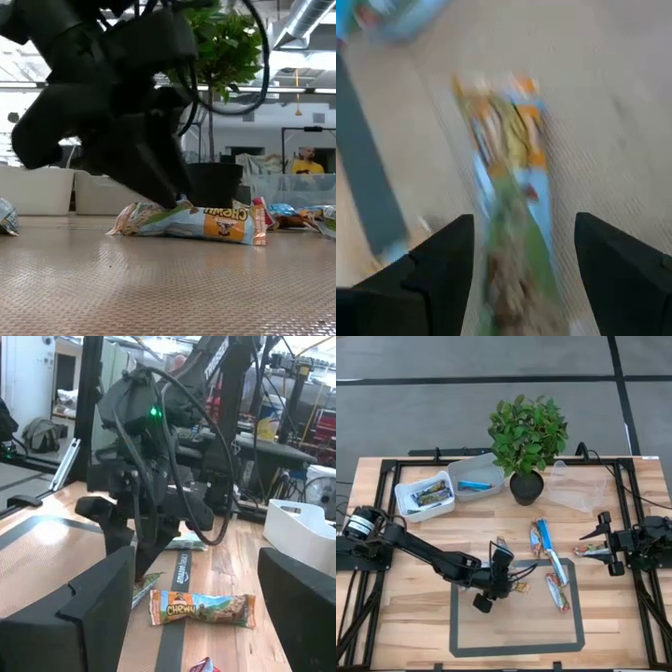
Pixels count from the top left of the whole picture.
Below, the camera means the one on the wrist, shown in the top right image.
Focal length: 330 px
Input: how much further forward from fingertips to the orange-green-blue bar near (510, 161)
Output: Roughly 1.9 cm.
Input: To get my fingers lined up with the orange-green-blue bar near (510, 161), which way and how far do I move sideways?
Output: Just about 0.5 cm to the left.
